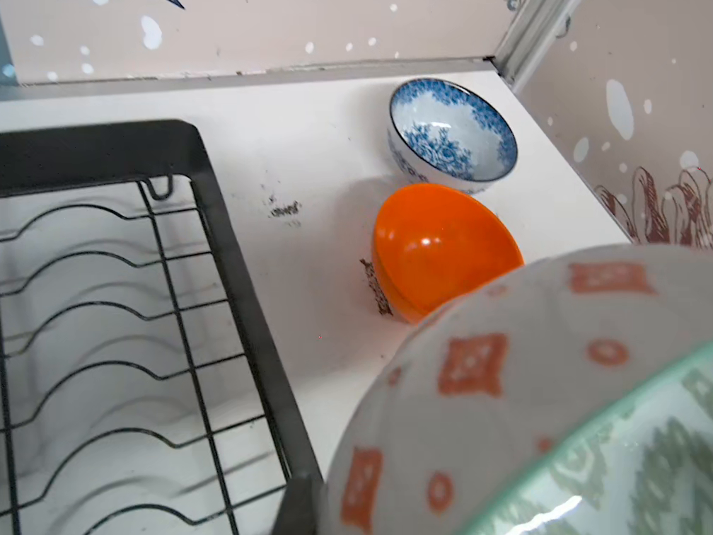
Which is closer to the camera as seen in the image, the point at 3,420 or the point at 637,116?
the point at 3,420

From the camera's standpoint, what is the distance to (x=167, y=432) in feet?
0.89

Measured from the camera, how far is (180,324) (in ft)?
0.97

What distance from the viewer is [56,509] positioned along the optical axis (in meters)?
0.24

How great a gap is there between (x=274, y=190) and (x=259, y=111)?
3.47 inches

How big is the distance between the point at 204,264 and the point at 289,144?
5.63 inches

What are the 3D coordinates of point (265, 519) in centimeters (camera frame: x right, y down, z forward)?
(-5.1, 12.7, 26.9)

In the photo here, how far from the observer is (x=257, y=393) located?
29.3cm

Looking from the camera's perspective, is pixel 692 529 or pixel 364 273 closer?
pixel 692 529

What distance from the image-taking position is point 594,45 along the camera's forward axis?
556 mm

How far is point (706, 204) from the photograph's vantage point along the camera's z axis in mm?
501

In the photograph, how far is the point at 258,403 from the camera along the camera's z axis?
297 millimetres

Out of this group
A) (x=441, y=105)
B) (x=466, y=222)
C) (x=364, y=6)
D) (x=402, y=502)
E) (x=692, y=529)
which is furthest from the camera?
(x=364, y=6)

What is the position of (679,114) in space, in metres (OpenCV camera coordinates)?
(0.328, -0.148, 0.500)

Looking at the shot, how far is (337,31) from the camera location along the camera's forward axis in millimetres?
498

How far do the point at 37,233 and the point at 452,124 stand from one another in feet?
1.17

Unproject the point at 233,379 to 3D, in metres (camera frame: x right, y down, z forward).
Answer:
(-0.078, 0.064, 0.298)

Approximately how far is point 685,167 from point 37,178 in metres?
0.58

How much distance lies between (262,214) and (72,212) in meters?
0.13

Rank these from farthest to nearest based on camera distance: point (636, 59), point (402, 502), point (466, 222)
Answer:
point (636, 59)
point (466, 222)
point (402, 502)

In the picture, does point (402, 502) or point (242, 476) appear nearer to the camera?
point (402, 502)

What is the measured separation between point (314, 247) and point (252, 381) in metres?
0.11

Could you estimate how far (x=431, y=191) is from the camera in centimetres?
36.5
